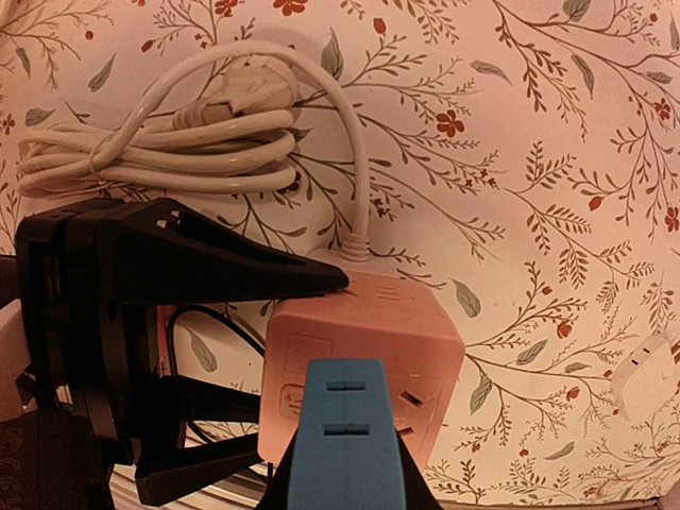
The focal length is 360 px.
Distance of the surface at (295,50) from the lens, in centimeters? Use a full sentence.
Along the camera's viewing axis, the surface at (295,50) is 15.1 cm out.
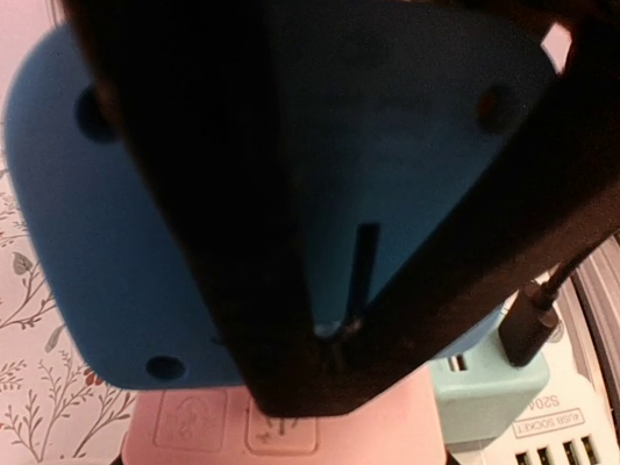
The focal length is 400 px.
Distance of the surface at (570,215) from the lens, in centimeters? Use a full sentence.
Along the camera's viewing axis, the surface at (570,215) is 3.2 cm out.
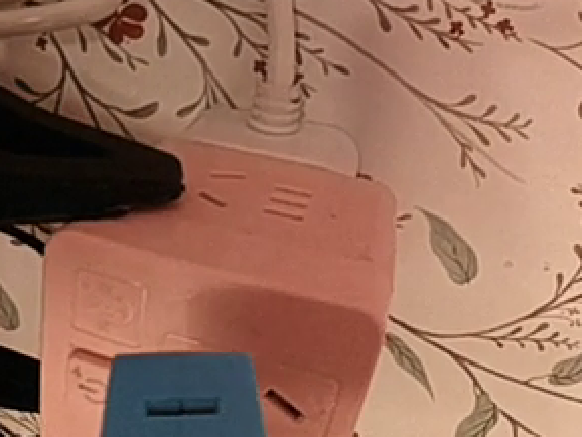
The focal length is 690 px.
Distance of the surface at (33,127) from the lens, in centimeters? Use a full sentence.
Along the camera's viewing axis, the surface at (33,127) is 12.9 cm out.
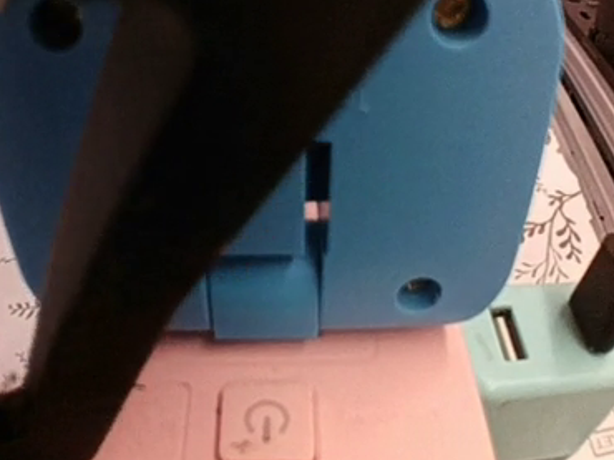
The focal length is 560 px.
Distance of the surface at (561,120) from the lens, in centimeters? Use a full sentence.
Along the camera's viewing axis, the surface at (561,120) is 30.2 cm out.
